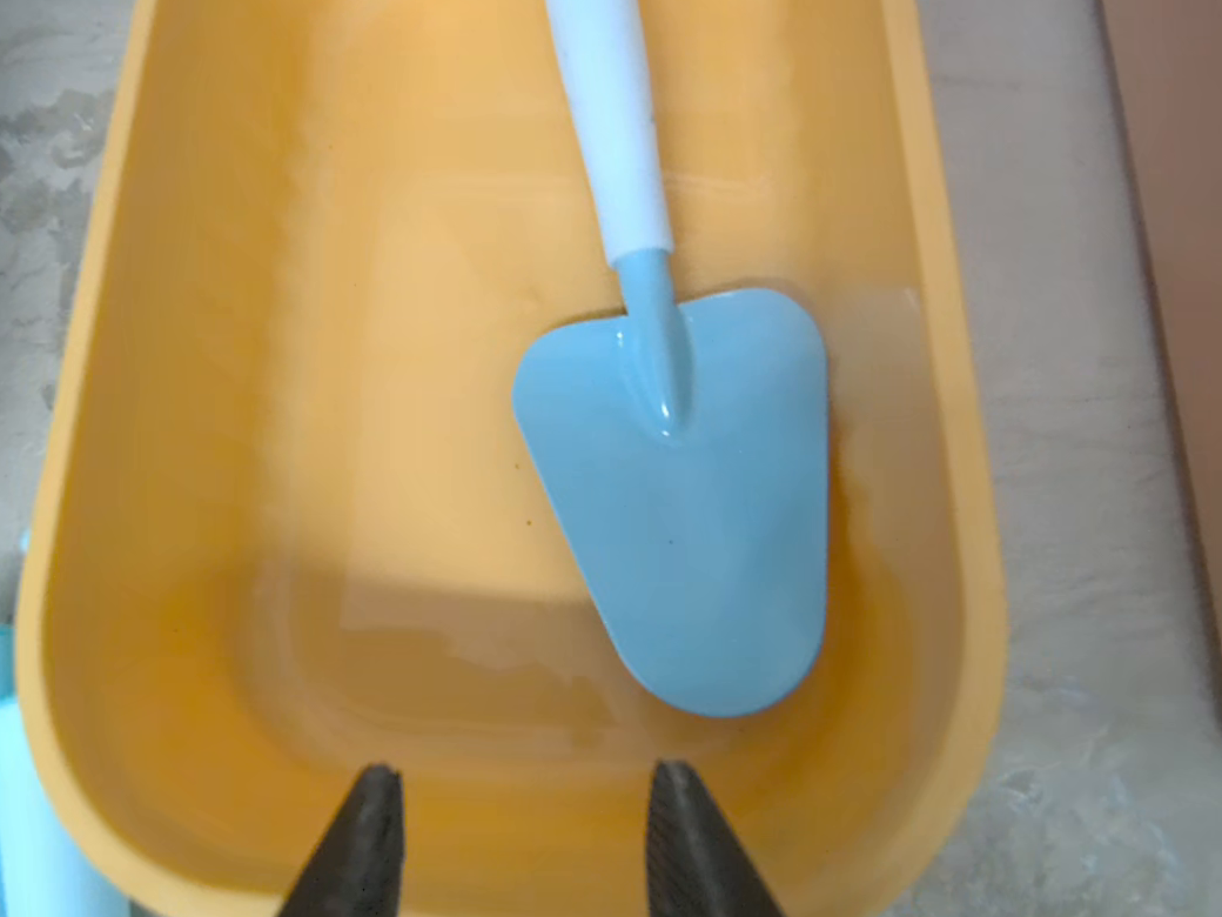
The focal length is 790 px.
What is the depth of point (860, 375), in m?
0.160
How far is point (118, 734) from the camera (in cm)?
15.0
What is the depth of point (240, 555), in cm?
19.6
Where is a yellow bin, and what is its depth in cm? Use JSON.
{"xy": [303, 602], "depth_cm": 19.8}
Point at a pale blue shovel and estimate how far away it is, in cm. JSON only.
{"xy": [664, 401], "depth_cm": 18.3}
